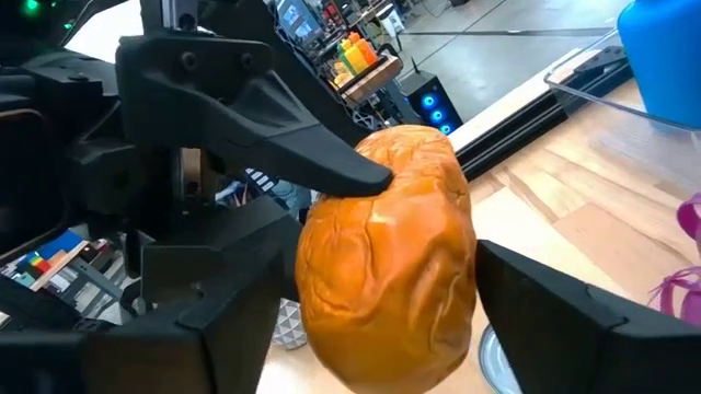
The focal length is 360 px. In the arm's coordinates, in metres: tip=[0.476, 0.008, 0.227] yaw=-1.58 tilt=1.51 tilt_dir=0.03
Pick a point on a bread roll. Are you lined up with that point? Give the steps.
Bread roll: at (390, 257)
Going straight down, the gripper lands at: (383, 254)
Gap right in the image: about 0.007 m
Gap up in the image: about -0.018 m
Image right, in the arm's axes = (cos(yaw), sin(yaw)) = (cos(-1.58), sin(-1.58)) = (-0.009, -1.000)
Image up, in the arm's axes = (-sin(yaw), cos(yaw)) = (1.000, -0.009)
Move = gap right * image right + gap up * image up = 0.007 * (-0.009, -1.000) + (-0.018) * (1.000, -0.009) = (-0.018, -0.007) m
New position = tip + move = (0.476, 0.008) + (-0.018, -0.007) = (0.458, 0.001) m
Distance to move = sqrt((-0.018)^2 + (-0.007)^2) = 0.019 m
Lined up (within 0.02 m)? 0.019 < 0.02, so yes
